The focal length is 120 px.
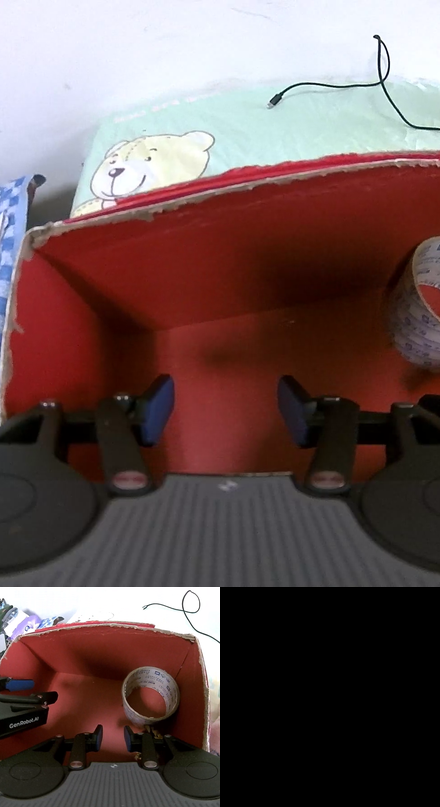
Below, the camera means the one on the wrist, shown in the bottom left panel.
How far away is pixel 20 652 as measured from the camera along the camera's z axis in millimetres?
190

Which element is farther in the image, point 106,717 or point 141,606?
point 141,606

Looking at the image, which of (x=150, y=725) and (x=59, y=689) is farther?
(x=59, y=689)

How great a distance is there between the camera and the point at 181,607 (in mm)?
332

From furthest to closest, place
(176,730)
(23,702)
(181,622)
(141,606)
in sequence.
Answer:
1. (141,606)
2. (181,622)
3. (176,730)
4. (23,702)

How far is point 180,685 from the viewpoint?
5.93 inches

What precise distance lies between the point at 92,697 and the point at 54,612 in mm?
584

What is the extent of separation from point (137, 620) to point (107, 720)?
0.30 meters

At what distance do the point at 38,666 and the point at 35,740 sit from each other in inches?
6.40

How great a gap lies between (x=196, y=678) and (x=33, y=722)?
0.521 feet

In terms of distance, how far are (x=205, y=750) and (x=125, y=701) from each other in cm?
11.2

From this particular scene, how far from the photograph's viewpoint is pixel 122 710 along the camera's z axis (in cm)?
21.7

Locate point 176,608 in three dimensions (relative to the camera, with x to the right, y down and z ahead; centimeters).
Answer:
(24.3, -33.1, 33.5)

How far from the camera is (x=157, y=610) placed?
339 millimetres

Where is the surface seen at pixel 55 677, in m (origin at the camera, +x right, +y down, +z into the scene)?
(-0.129, -0.046, 0.273)

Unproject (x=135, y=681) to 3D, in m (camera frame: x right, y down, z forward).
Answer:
(0.042, -0.025, 0.201)

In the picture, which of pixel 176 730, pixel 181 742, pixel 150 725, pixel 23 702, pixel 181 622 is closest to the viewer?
pixel 181 742

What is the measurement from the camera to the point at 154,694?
0.717ft

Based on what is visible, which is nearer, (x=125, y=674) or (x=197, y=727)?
(x=197, y=727)

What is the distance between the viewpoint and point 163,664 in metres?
0.16

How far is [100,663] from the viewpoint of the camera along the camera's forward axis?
205 mm

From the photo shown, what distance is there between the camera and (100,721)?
21.5cm

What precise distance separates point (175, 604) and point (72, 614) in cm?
47.0
